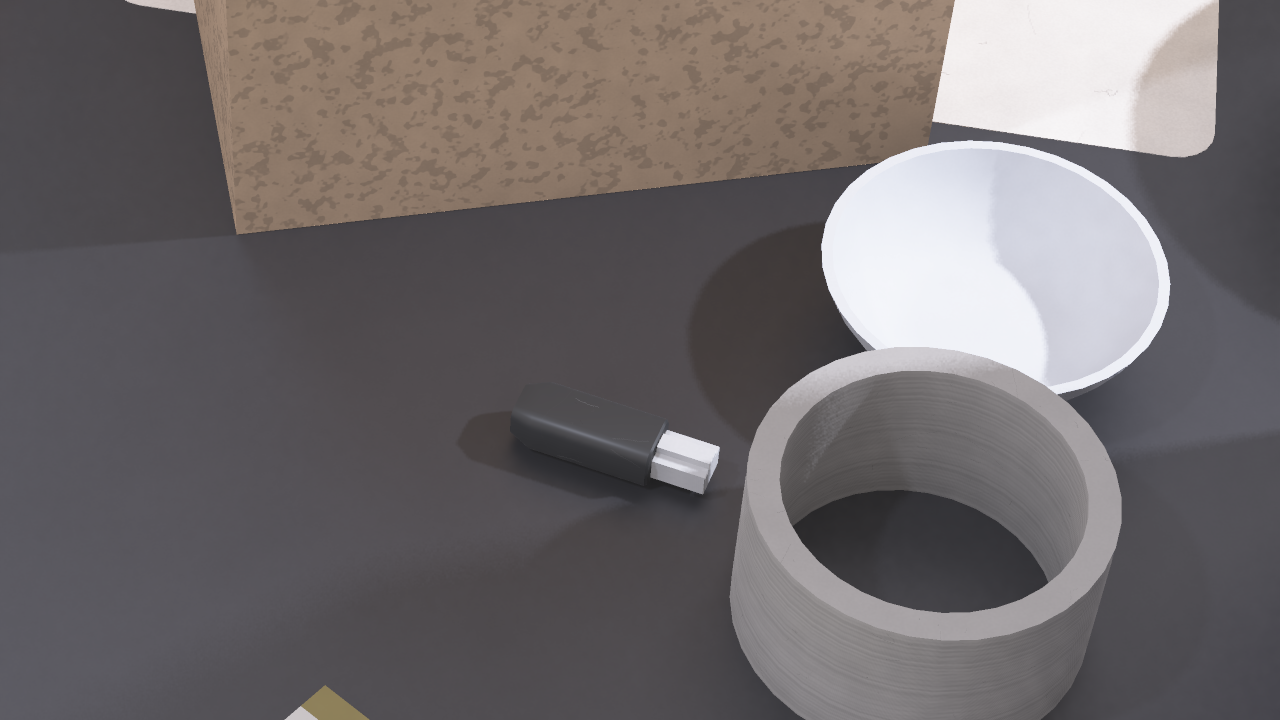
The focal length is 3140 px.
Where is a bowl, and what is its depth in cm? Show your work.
Position in the image: (997, 262)
Opposite edges: (828, 218), (1167, 304)
Span in pixels = sqrt((1167 - 828)^2 + (304 - 218)^2) = 350 px
True span: about 9.4 cm
Depth = focal length * true span / span in pixels = 3140 * 9.4 / 350 = 84.3 cm
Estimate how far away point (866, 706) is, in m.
0.76
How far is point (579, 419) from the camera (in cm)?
82.0
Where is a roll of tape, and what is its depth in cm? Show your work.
Position in the image: (945, 451)
Opposite edges: (738, 533), (1118, 533)
Span in pixels = 1118 - 738 = 380 px
True span: about 9.2 cm
Depth = focal length * true span / span in pixels = 3140 * 9.2 / 380 = 76.0 cm
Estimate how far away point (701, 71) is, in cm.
86.5
